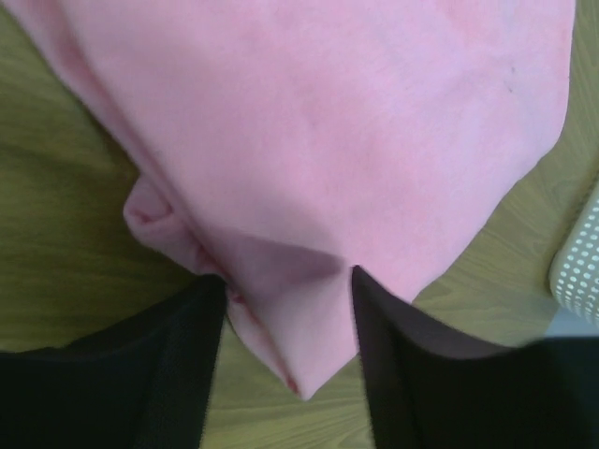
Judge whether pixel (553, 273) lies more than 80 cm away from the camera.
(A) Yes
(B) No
B
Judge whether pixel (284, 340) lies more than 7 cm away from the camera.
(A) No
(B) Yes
B
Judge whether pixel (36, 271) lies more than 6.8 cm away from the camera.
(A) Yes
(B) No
A
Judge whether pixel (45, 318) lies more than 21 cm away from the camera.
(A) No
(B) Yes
A
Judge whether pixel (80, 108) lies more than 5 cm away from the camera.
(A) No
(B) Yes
B
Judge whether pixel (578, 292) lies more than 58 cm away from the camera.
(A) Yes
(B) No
B
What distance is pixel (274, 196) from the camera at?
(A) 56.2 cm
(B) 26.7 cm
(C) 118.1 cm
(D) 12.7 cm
D
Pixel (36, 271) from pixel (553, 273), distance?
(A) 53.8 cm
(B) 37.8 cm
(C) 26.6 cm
A
